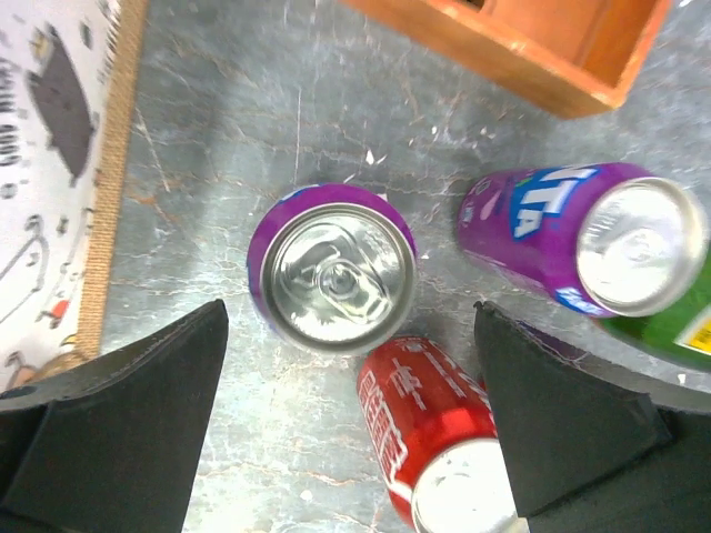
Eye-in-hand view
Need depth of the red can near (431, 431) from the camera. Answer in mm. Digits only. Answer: 178
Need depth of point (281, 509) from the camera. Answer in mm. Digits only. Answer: 287
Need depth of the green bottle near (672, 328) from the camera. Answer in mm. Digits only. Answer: 202
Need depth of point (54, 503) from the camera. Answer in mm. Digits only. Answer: 67
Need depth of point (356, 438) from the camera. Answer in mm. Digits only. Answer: 286
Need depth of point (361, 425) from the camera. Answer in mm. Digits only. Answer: 285
